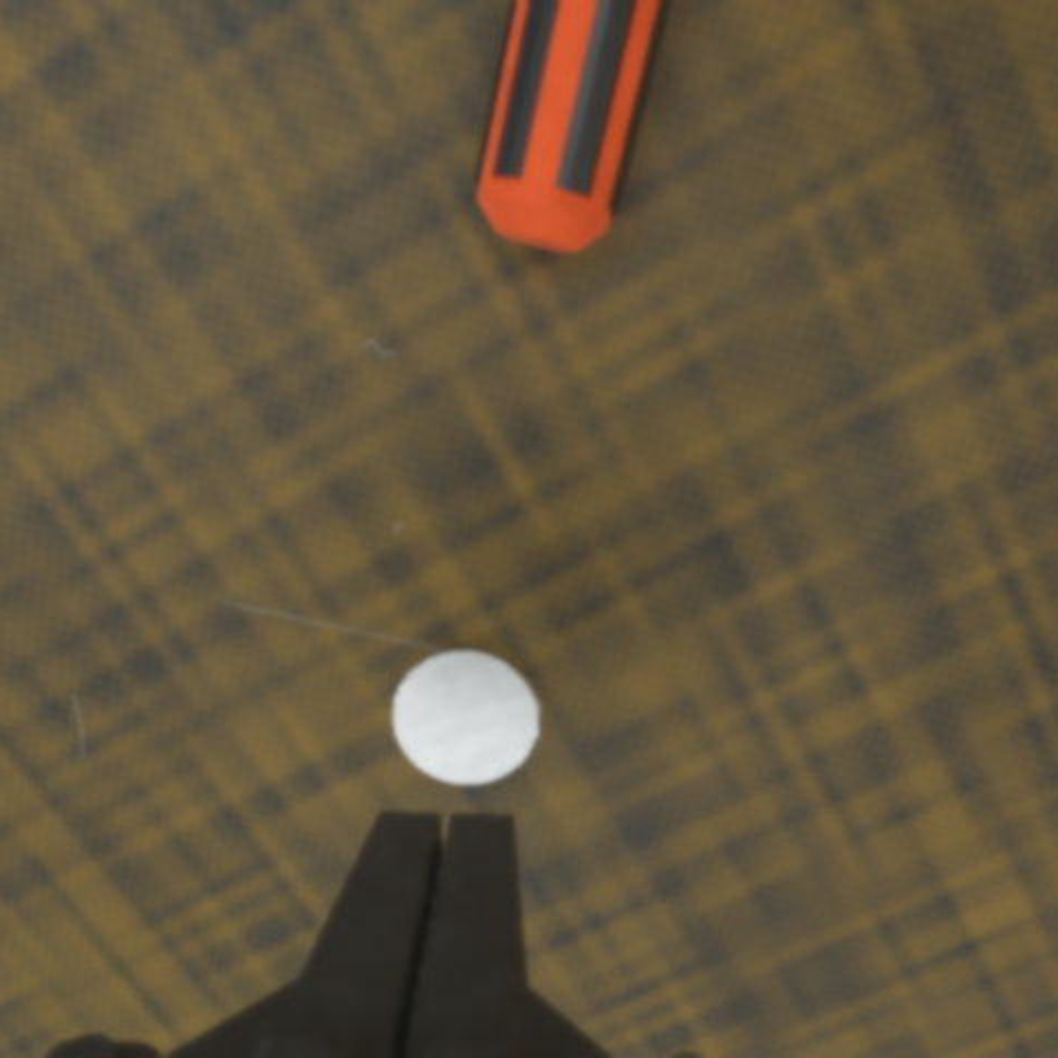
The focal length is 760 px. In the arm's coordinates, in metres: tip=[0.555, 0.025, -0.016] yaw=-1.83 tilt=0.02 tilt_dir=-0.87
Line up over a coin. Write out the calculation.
Coin: pixel (466, 715)
Spot straight below the gripper: (470, 724)
Offset right in the image ≈ -0.001 m
Offset up in the image ≈ 0.002 m
Image right, in the arm's axes = (cos(yaw), sin(yaw)) = (cos(-1.83), sin(-1.83)) = (-0.256, -0.967)
Image up, in the arm's axes = (-sin(yaw), cos(yaw)) = (0.967, -0.256)
Move = offset right · image right + offset up · image up = -0.001 · (-0.256, -0.967) + 0.002 · (0.967, -0.256) = (0.002, 0.000) m
Goal = tip + move = (0.555, 0.025) + (0.002, 0.000) = (0.557, 0.025) m
Length of the move = √(0.002² + 0.000²) = 0.002 m
Lined up before moving (within 0.02 m)? 0.002 < 0.02, so yes
